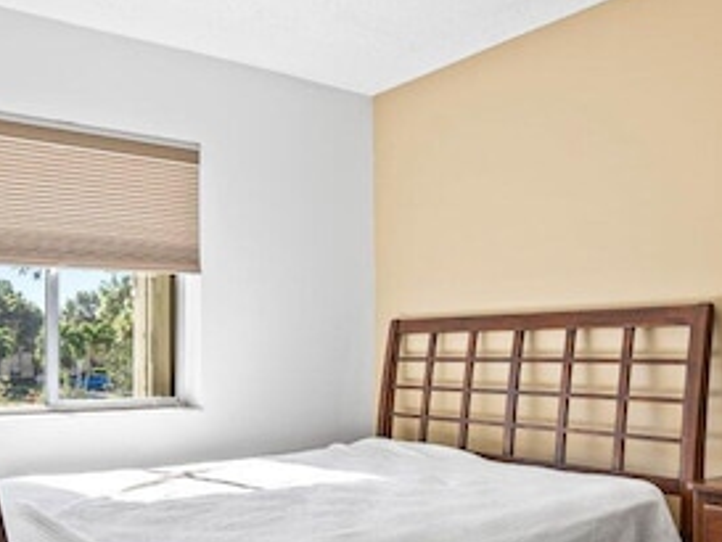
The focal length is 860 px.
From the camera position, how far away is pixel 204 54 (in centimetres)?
411

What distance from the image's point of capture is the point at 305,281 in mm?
4396

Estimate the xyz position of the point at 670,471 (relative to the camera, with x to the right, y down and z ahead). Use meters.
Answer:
(1.15, 0.75, 3.17)

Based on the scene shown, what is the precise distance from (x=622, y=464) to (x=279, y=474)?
1.30 metres

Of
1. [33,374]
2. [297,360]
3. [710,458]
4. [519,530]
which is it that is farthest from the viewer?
[297,360]

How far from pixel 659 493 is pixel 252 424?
1985 millimetres

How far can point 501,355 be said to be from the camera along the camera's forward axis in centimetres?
383

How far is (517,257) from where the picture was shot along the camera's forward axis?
12.7 ft

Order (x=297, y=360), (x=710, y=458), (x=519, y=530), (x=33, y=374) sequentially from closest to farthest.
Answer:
(x=519, y=530) < (x=710, y=458) < (x=33, y=374) < (x=297, y=360)

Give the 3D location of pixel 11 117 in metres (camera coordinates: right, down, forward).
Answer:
(-1.42, -0.61, 3.56)

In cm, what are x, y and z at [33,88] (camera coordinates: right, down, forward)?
(-134, -74, 360)

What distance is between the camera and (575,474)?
3136mm

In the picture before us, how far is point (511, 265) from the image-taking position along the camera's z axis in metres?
3.88

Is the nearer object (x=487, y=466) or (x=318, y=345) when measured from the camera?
(x=487, y=466)

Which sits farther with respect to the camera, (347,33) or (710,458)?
(347,33)

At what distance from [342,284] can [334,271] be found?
9 centimetres

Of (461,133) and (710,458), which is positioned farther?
(461,133)

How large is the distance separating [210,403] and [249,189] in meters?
1.06

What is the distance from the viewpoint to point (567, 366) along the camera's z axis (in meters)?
3.48

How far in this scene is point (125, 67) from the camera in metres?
3.87

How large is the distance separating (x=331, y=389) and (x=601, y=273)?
1.59 metres

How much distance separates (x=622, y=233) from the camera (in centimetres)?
343

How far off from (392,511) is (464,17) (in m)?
2.18
